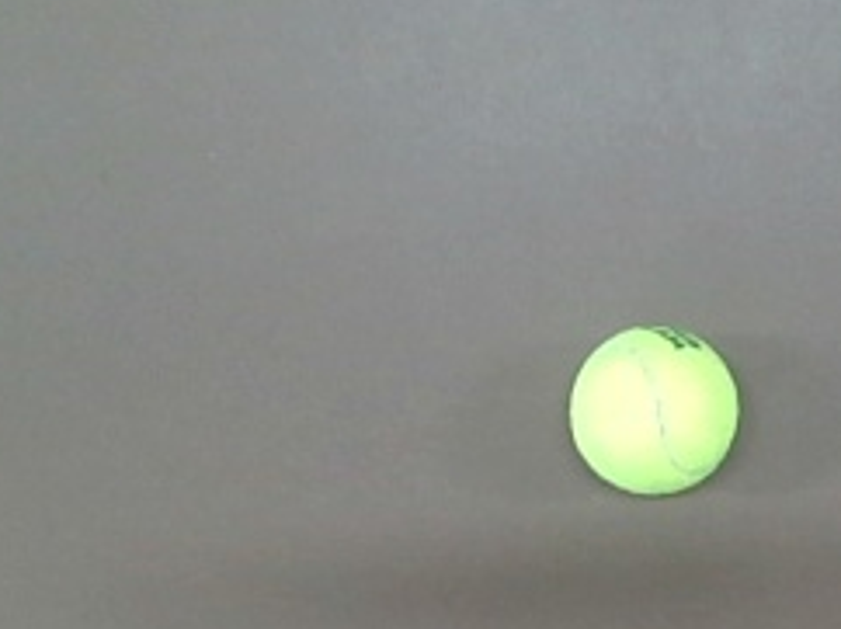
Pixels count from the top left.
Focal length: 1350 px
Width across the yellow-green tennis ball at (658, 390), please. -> 6.5 centimeters
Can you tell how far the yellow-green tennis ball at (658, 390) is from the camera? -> 50.9 centimeters
